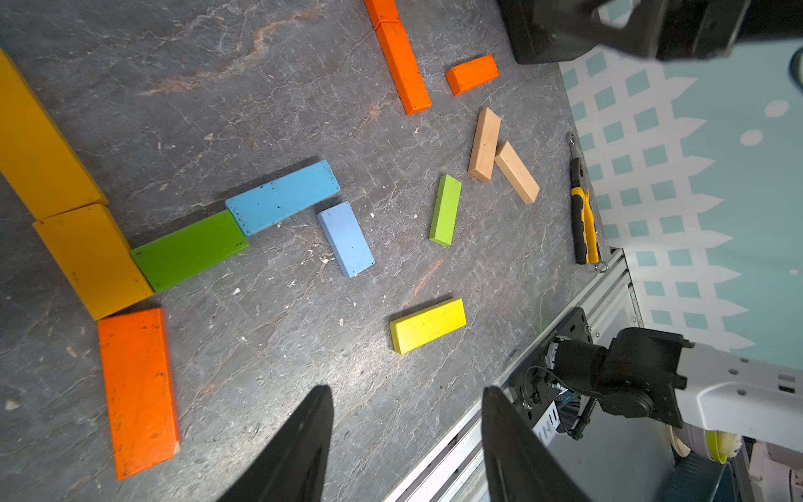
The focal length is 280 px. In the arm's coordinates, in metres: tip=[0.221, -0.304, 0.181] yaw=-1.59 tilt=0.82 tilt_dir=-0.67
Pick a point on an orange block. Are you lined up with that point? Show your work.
Orange block: at (135, 354)
Where the gripper would land, going straight down: (296, 335)
Gap right in the picture: about -0.097 m
Gap up in the picture: about -0.001 m
Picture right, in the arm's axes = (cos(yaw), sin(yaw)) = (cos(-1.59), sin(-1.59)) = (-0.019, -1.000)
Picture up, in the arm's axes = (-sin(yaw), cos(yaw)) = (1.000, -0.019)
Move = gap right * picture right + gap up * picture up = -0.097 * (-0.019, -1.000) + (-0.001) * (1.000, -0.019) = (0.001, 0.097) m
Target = tip + move = (0.221, -0.304) + (0.001, 0.097) = (0.222, -0.207) m
Length of the move = sqrt(0.001^2 + 0.097^2) = 0.097 m
Lined up (within 0.02 m)? 0.097 >= 0.02, so no
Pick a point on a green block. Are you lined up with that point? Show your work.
Green block: at (190, 249)
Where the gripper would land, going straight down: (296, 335)
Gap right in the picture: about -0.075 m
Gap up in the picture: about 0.061 m
Picture right, in the arm's axes = (cos(yaw), sin(yaw)) = (cos(-1.59), sin(-1.59)) = (-0.019, -1.000)
Picture up, in the arm's axes = (-sin(yaw), cos(yaw)) = (1.000, -0.019)
Move = gap right * picture right + gap up * picture up = -0.075 * (-0.019, -1.000) + 0.061 * (1.000, -0.019) = (0.062, 0.074) m
Target = tip + move = (0.221, -0.304) + (0.062, 0.074) = (0.283, -0.230) m
Length of the move = sqrt(0.062^2 + 0.074^2) = 0.097 m
Lined up (within 0.02 m)? 0.097 >= 0.02, so no
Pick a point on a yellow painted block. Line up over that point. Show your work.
Yellow painted block: at (422, 326)
Where the gripper would land, going straight down: (296, 335)
Gap right in the picture: about 0.117 m
Gap up in the picture: about -0.001 m
Picture right, in the arm's axes = (cos(yaw), sin(yaw)) = (cos(-1.59), sin(-1.59)) = (-0.019, -1.000)
Picture up, in the arm's axes = (-sin(yaw), cos(yaw)) = (1.000, -0.019)
Move = gap right * picture right + gap up * picture up = 0.117 * (-0.019, -1.000) + (-0.001) * (1.000, -0.019) = (-0.003, -0.117) m
Target = tip + move = (0.221, -0.304) + (-0.003, -0.117) = (0.218, -0.421) m
Length of the move = sqrt((-0.003)^2 + (-0.117)^2) = 0.117 m
Lined up already (within 0.02 m)? 0.117 >= 0.02, so no
